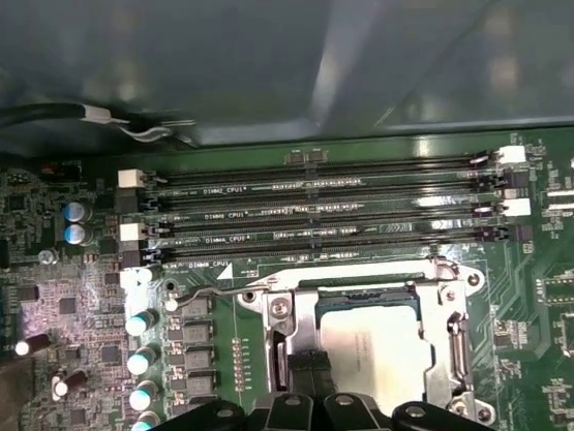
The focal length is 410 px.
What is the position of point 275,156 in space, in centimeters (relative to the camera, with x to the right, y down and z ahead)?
(-0.5, -2.5, 17.2)

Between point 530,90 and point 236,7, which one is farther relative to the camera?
point 530,90

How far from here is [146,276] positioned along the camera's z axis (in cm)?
16.1

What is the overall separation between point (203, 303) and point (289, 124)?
0.08 m

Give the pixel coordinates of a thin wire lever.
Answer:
(230,290)

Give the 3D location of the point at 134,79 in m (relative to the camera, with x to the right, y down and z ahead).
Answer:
(-0.040, -0.036, 0.108)

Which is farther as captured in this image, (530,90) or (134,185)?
(134,185)

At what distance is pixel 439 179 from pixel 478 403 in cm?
9.4

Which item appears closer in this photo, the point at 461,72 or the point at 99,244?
the point at 461,72

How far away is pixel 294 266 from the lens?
0.17 metres

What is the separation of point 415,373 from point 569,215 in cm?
9.5

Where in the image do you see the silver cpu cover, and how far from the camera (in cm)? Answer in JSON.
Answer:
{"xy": [451, 348], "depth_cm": 16.6}

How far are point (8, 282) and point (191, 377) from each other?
86 mm

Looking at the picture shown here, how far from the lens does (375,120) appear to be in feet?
0.51

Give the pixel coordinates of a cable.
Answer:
(90, 116)

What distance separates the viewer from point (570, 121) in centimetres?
17.3

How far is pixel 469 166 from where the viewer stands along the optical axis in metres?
0.17

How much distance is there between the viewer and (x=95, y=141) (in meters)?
0.15

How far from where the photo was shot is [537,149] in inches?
6.93

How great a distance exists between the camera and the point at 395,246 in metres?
0.17
